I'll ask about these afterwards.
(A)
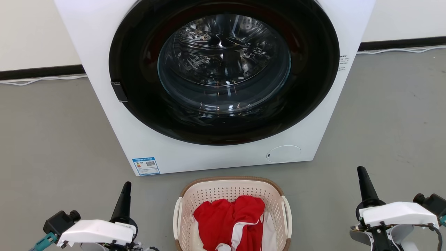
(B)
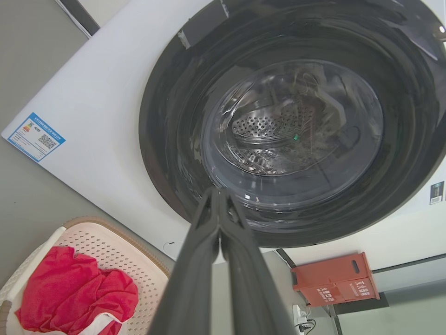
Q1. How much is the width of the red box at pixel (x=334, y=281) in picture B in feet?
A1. 1.5

